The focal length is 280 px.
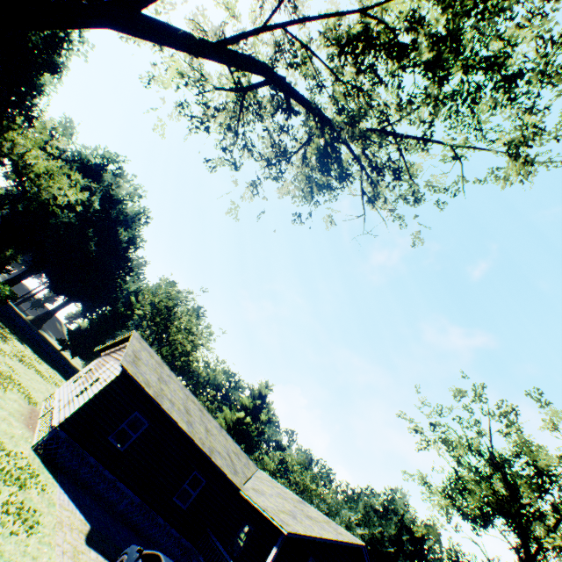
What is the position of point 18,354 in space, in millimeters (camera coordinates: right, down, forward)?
(-24603, 6882, 26375)

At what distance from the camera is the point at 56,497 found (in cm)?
1042

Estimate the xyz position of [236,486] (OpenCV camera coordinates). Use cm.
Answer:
(-253, 1171, 1605)

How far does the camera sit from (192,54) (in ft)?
24.1

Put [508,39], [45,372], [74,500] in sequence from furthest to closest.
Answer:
[45,372] → [74,500] → [508,39]

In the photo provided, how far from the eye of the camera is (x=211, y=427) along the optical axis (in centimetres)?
1964

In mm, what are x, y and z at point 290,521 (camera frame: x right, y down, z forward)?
(467, 12153, 14219)

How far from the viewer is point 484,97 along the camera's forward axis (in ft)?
29.3

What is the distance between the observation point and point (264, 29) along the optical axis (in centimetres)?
712

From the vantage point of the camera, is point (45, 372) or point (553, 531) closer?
point (553, 531)

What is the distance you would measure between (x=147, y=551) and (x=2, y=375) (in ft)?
49.1

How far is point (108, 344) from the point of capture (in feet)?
71.4

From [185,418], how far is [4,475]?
8.14m

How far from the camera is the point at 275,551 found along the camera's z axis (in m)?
12.9

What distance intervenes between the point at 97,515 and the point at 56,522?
371 cm

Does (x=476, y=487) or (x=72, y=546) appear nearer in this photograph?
(x=72, y=546)

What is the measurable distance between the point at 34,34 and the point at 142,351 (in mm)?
70924

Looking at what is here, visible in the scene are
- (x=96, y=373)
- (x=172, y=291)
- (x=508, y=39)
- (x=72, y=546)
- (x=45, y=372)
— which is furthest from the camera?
(x=172, y=291)

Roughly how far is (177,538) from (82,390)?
9549 millimetres

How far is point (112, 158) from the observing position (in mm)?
67438

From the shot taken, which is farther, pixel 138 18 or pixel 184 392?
pixel 184 392

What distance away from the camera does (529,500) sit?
19016 millimetres

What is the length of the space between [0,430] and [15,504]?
4.67m
